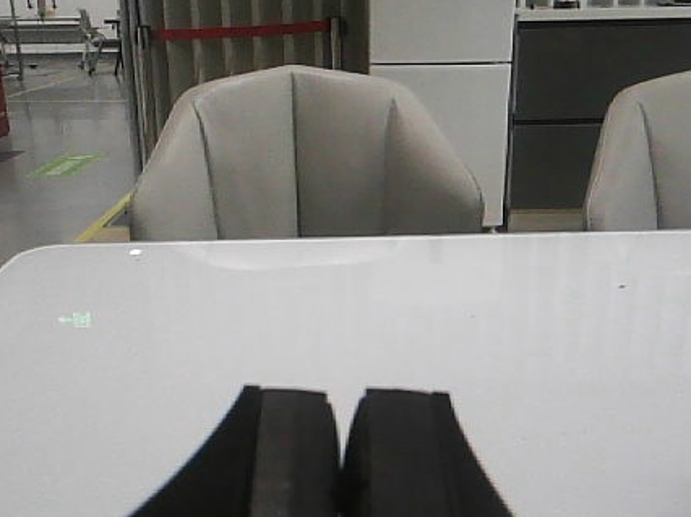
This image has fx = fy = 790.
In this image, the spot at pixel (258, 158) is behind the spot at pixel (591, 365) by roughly 0.583 meters.
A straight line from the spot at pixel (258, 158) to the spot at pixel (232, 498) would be 1.113 meters long.
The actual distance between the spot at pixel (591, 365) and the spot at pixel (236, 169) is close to 0.695 meters.
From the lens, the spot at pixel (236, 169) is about 1.162 meters away.
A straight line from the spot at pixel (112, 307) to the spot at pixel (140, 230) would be 0.330 meters long.
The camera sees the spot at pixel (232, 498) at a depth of 0.086 meters.
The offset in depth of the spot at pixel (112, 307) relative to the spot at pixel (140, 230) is -0.315 meters.
